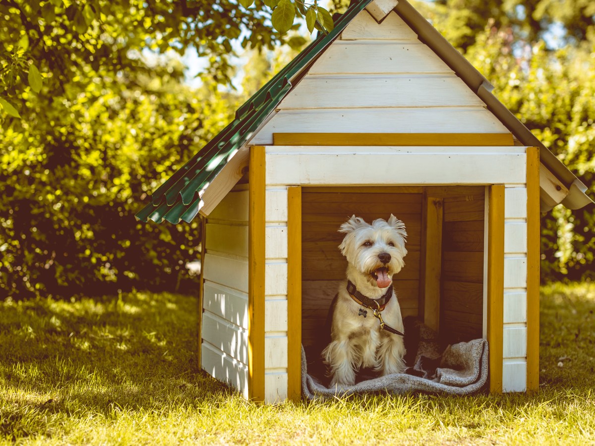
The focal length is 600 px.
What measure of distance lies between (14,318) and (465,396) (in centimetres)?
509

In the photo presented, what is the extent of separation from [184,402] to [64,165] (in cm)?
464

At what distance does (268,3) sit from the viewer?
3.72 metres

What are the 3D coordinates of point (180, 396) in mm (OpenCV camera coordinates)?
(-819, 1216, 4188)

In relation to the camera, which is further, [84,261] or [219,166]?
[84,261]

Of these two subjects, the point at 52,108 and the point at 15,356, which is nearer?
the point at 15,356

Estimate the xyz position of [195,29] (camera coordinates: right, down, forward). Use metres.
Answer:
(-1.23, -2.34, 7.23)

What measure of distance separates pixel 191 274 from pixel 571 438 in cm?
624

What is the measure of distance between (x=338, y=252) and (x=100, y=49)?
12.2 ft

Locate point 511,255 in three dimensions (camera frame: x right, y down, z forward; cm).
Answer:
(154, 24, 429)

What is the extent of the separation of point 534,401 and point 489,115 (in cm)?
202

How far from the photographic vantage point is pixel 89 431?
11.5ft

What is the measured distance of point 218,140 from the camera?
5.14 m

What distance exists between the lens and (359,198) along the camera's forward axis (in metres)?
6.20

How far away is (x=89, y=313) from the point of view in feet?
23.6

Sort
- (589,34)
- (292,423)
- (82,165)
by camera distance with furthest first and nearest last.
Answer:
(589,34) > (82,165) > (292,423)

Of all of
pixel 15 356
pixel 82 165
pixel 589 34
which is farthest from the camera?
pixel 589 34

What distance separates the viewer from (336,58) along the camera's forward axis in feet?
13.8

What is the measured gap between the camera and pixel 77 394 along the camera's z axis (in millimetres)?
4180

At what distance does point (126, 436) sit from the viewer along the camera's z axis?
134 inches

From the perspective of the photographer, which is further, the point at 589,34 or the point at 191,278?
the point at 589,34

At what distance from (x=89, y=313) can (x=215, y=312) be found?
297cm

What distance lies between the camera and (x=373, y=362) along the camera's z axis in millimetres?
4754
